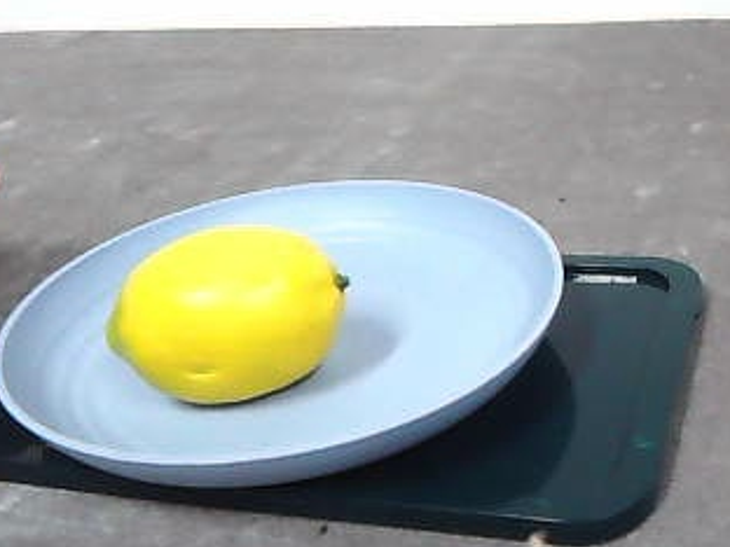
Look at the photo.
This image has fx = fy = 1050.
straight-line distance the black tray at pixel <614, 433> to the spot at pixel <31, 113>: 0.511 meters
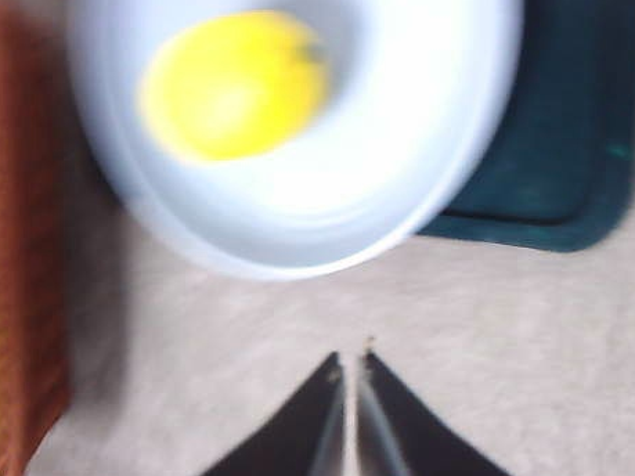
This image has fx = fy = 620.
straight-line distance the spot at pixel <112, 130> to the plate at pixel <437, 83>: 0.153 meters
